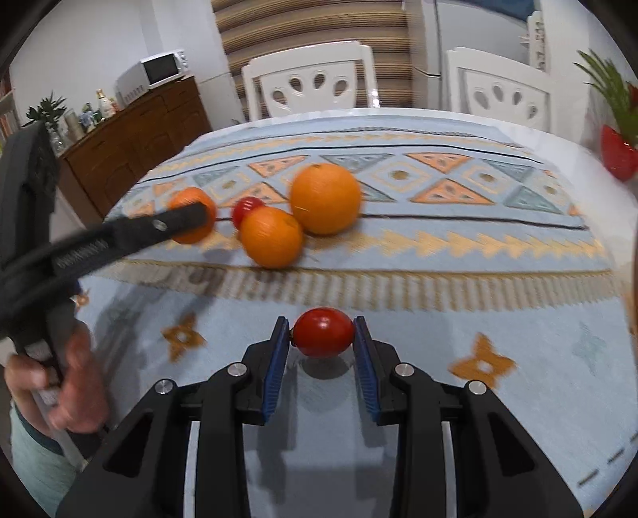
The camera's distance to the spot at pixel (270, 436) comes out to 107 mm.
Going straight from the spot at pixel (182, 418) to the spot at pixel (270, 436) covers 66 mm.
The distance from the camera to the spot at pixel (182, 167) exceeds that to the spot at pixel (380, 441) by 263 mm.
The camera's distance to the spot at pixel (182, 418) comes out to 59 mm.
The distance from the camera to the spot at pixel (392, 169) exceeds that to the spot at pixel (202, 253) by 34 mm.
